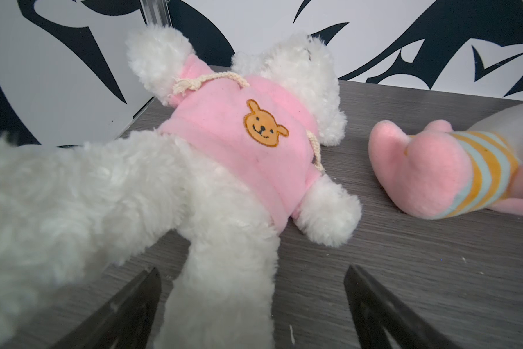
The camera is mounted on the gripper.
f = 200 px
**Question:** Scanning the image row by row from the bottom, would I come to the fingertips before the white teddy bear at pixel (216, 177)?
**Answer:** yes

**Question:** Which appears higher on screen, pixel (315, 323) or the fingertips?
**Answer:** the fingertips

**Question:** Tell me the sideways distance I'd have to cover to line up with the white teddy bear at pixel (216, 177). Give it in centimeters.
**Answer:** left: 1.9 cm

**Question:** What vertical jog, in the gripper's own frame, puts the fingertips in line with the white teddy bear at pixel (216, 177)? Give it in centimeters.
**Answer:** up: 3.3 cm

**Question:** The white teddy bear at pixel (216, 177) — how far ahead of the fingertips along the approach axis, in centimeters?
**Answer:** approx. 3.5 cm

